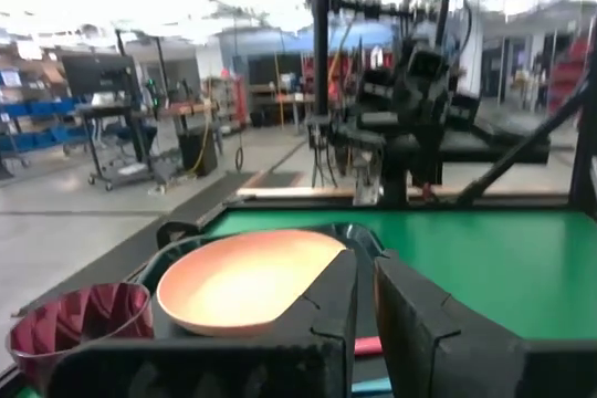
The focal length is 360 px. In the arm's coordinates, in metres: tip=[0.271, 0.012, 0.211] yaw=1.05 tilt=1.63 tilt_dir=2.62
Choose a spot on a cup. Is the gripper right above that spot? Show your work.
Cup: pixel (80, 315)
Spot straight below the gripper: below the picture
Offset right in the picture ≈ -0.230 m
Offset up in the picture ≈ 0.161 m
Picture right, in the arm's axes = (cos(yaw), sin(yaw)) = (cos(1.05), sin(1.05)) = (0.498, 0.867)
Picture up, in the arm's axes = (-sin(yaw), cos(yaw)) = (-0.867, 0.498)
Move = offset right · picture right + offset up · picture up = -0.230 · (0.498, 0.867) + 0.161 · (-0.867, 0.498) = (-0.254, -0.119) m
New position = tip + move = (0.271, 0.012) + (-0.254, -0.119) = (0.017, -0.107) m
Distance to move = √((-0.254)² + (-0.119)²) = 0.280 m
Lined up (within 0.02 m)? 0.280 ≥ 0.02, so no
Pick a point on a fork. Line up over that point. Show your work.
Fork: pixel (364, 347)
Spot straight below the gripper: below the picture
Offset right in the picture ≈ 0.013 m
Offset up in the picture ≈ 0.213 m
Picture right, in the arm's axes = (cos(yaw), sin(yaw)) = (cos(1.05), sin(1.05)) = (0.498, 0.867)
Picture up, in the arm's axes = (-sin(yaw), cos(yaw)) = (-0.867, 0.498)
Move = offset right · picture right + offset up · picture up = 0.013 · (0.498, 0.867) + 0.213 · (-0.867, 0.498) = (-0.178, 0.117) m
New position = tip + move = (0.271, 0.012) + (-0.178, 0.117) = (0.093, 0.129) m
Distance to move = √((-0.178)² + 0.117²) = 0.213 m
Lined up to begin with (within 0.02 m)? 0.213 ≥ 0.02, so no
